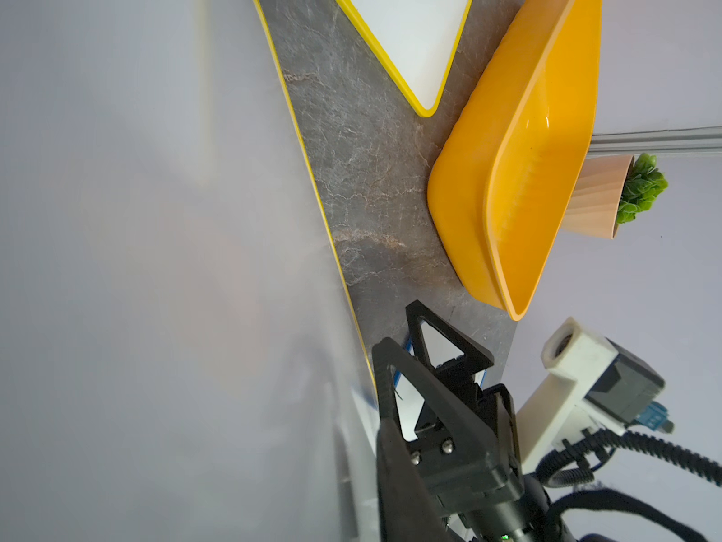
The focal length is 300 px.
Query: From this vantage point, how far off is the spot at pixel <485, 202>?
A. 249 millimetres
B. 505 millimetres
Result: A. 249 millimetres
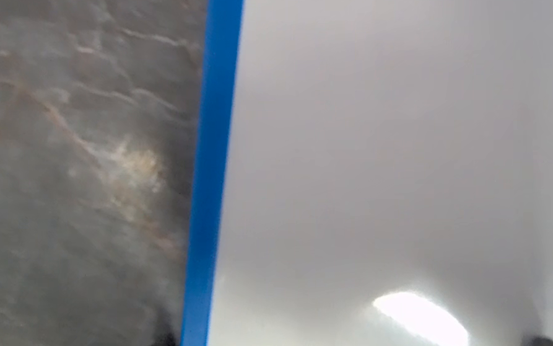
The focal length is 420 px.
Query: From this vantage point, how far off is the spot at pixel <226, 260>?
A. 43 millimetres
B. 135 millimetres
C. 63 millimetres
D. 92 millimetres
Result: D. 92 millimetres
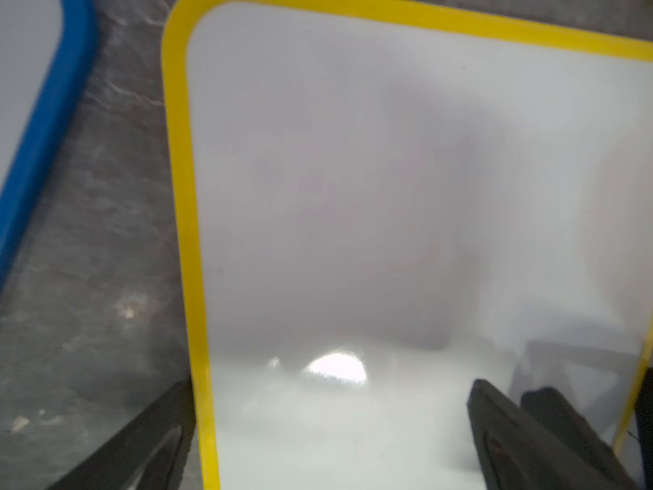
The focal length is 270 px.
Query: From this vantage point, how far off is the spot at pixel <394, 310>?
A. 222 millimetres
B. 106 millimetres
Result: B. 106 millimetres
